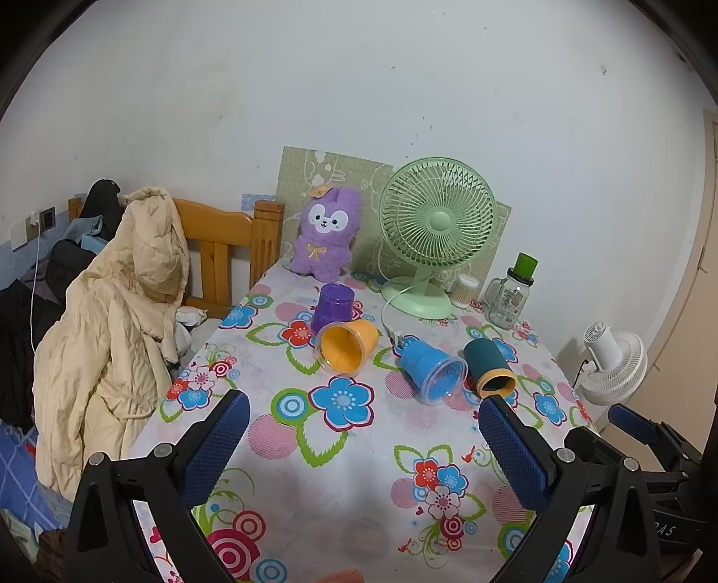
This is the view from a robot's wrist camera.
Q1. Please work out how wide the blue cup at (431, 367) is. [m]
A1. 0.066m

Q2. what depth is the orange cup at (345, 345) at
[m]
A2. 0.396m

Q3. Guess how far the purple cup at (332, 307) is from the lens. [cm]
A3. 41.9cm

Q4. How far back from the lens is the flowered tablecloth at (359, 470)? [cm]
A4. 26.1cm

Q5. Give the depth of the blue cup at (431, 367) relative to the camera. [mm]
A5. 347mm

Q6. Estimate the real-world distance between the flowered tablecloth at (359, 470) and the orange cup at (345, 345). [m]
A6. 0.183m

